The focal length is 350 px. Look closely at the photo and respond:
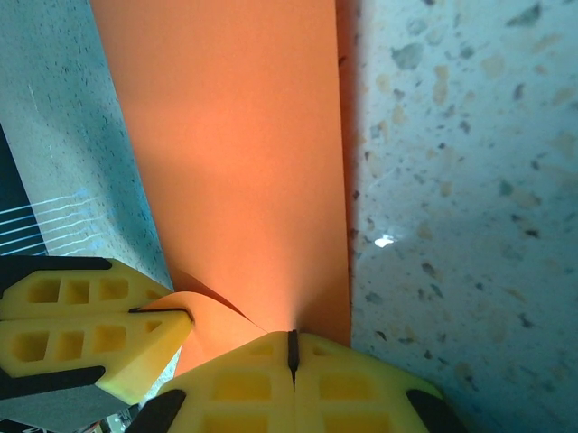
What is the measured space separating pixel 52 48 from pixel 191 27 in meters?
0.149

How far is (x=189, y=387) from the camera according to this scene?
2.50 inches

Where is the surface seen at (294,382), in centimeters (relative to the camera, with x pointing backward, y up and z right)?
(-6.6, -3.0, 0.1)

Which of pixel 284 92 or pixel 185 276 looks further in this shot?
pixel 185 276

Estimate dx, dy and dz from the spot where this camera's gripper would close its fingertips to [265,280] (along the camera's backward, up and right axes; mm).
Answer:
(-4, 18, -8)

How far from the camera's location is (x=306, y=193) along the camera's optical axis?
7.4 cm

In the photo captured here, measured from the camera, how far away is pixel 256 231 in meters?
0.092

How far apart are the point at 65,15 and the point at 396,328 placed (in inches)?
7.21

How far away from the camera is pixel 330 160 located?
6.6 centimetres

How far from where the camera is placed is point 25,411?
11.1 cm

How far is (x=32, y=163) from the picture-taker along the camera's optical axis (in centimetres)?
39.8

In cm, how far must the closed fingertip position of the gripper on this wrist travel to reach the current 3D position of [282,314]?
1.0

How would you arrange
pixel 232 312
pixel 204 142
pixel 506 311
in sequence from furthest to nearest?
1. pixel 232 312
2. pixel 204 142
3. pixel 506 311

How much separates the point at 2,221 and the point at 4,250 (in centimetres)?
5.4

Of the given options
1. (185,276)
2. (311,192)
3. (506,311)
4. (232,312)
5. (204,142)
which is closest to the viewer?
(506,311)

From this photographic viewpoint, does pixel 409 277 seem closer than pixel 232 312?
Yes

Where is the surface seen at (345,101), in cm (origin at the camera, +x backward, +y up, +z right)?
(-6.0, 2.0, 0.9)

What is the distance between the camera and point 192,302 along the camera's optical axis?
0.136 meters

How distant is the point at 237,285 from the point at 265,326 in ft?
0.050

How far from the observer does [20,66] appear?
26.5 cm

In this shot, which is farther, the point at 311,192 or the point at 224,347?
the point at 224,347

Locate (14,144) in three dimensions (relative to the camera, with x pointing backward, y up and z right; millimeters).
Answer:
(-465, 100, -366)

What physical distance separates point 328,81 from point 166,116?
2.61 inches

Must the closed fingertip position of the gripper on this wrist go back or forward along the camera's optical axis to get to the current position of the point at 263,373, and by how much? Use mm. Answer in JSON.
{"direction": "back", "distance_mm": 23}

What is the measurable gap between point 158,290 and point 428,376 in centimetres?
11.1

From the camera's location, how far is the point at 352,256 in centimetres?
7.0

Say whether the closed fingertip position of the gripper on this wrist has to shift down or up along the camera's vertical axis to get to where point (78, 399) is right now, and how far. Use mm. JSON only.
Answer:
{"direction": "down", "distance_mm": 25}
